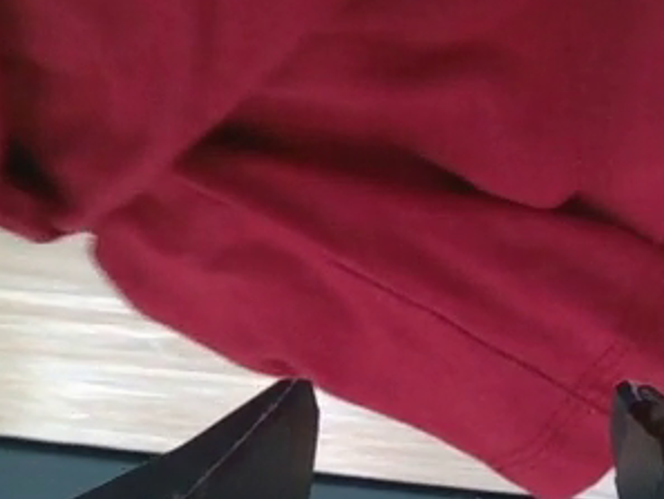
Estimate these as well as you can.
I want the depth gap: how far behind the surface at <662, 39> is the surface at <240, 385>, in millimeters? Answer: 123
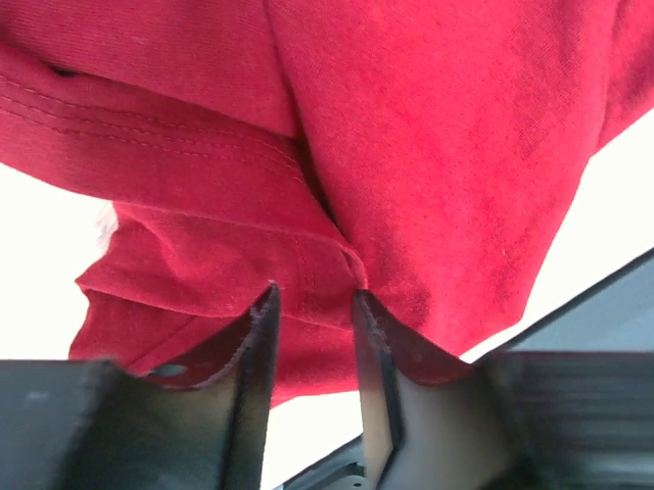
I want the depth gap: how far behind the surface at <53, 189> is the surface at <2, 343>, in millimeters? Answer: 52
